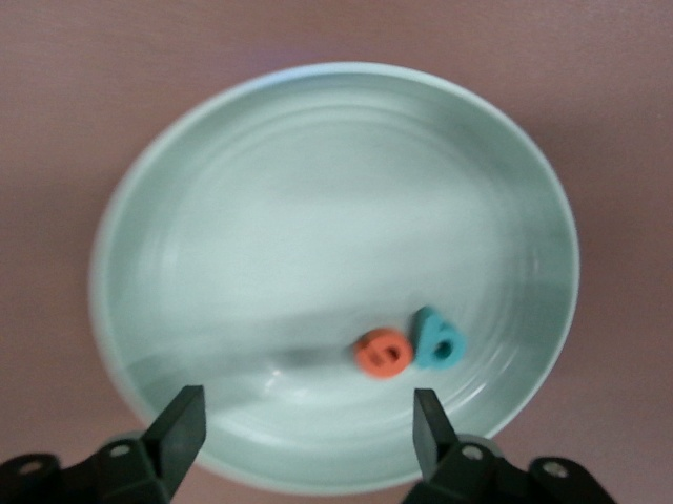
Query: Please report the distance between the lens and the surface at (x=229, y=154). [inches]
Result: 6.3 inches
Query: Please report the distance between the lens and the surface at (x=460, y=16). [inches]
Result: 6.1 inches
Query: Please report the distance between the lens and the surface at (x=164, y=24). [inches]
Result: 5.8 inches
Query: Please report the distance between the lens and the surface at (x=122, y=263). [inches]
Result: 6.2 inches
Query: Please report the distance between the lens and the surface at (x=625, y=239). [inches]
Result: 7.7 inches
Query: Please report the distance between the lens and the surface at (x=123, y=365). [inches]
Result: 6.7 inches
